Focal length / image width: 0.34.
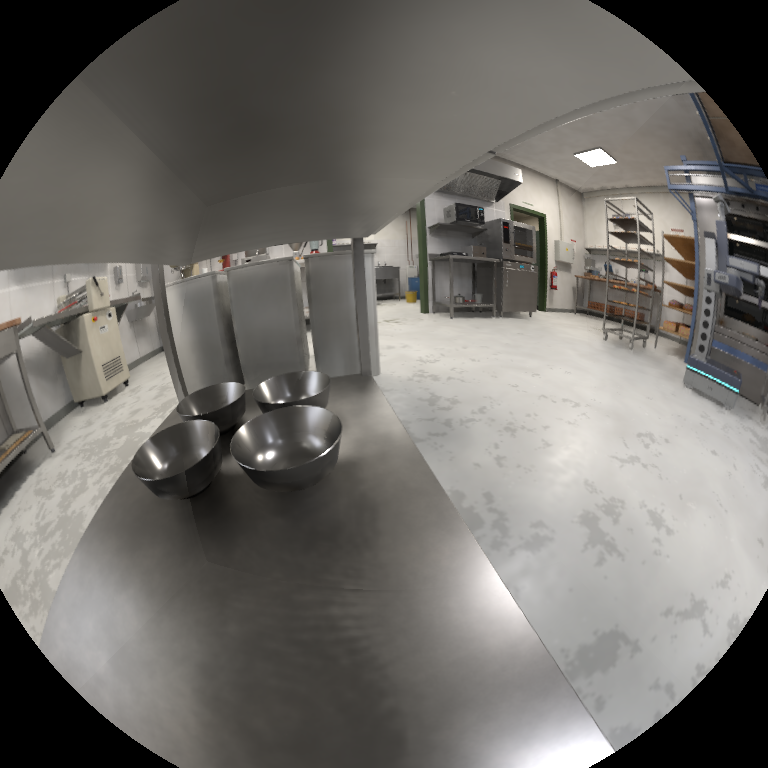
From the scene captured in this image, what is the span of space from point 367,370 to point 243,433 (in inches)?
23.37

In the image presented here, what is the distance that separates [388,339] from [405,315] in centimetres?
164.9

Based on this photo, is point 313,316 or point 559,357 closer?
point 313,316

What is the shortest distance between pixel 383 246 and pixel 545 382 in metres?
6.35

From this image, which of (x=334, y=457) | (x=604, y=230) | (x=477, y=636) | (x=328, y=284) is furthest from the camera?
(x=604, y=230)

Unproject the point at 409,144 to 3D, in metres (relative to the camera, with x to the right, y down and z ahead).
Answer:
(0.027, -0.253, 0.194)

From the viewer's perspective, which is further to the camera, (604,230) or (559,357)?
(604,230)

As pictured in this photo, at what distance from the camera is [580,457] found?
29.02 inches

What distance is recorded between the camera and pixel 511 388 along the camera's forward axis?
51.84 inches

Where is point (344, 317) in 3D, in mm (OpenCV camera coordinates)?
(-169, -284, 1087)

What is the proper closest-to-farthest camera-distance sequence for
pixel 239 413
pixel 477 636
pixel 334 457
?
pixel 477 636 < pixel 334 457 < pixel 239 413

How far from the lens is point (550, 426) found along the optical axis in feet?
3.10

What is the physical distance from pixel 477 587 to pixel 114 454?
1.57m

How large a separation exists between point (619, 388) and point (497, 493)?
1334 mm

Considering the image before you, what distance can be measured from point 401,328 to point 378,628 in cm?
290.4

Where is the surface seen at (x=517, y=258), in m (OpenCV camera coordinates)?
(2.054, -1.931, 3.355)

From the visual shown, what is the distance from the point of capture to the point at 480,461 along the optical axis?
2.643ft

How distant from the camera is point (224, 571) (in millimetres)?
279

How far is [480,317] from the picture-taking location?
3674 mm

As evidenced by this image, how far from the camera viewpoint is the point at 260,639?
190mm

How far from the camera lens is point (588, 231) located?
4129mm

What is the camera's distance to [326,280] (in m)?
1.01

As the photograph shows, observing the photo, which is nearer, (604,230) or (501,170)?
(501,170)
